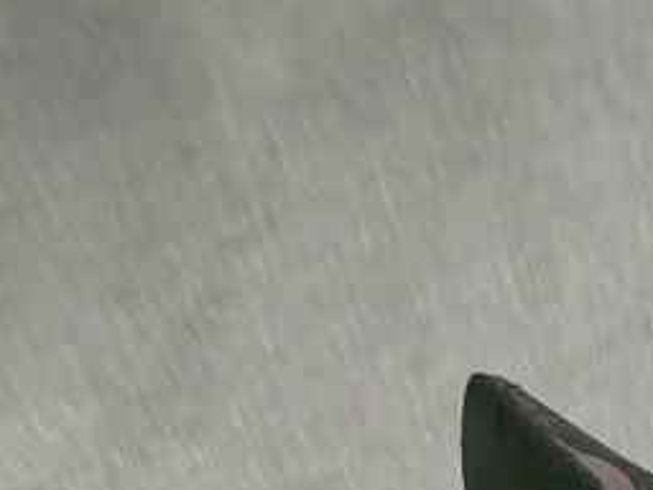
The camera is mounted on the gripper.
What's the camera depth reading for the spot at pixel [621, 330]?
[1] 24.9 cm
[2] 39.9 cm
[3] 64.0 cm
1
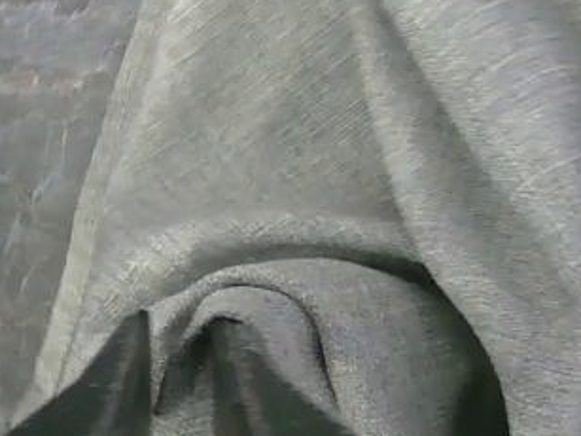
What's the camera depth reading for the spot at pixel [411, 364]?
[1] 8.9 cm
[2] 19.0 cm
2
